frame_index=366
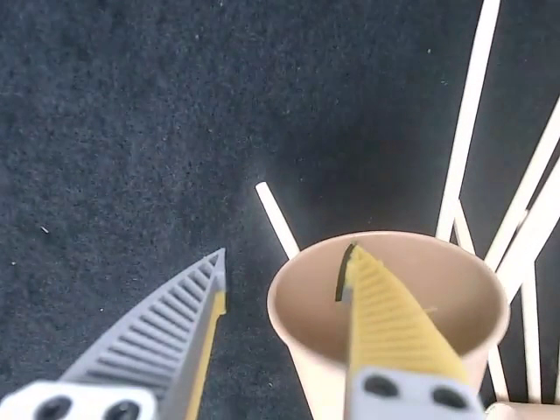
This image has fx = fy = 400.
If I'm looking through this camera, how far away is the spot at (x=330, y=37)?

approx. 0.146 m

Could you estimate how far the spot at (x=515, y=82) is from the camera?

approx. 0.150 m

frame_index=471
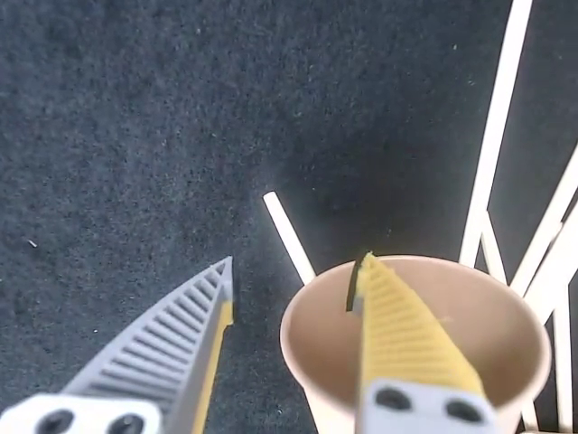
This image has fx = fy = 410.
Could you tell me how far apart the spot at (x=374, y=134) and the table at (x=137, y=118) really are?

approx. 0.085 m

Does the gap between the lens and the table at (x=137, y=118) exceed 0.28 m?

no

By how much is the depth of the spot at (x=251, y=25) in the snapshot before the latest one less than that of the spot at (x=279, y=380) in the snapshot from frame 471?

0.035 m

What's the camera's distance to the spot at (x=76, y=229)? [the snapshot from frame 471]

approx. 0.160 m

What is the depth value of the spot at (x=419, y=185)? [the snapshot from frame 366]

approx. 0.163 m

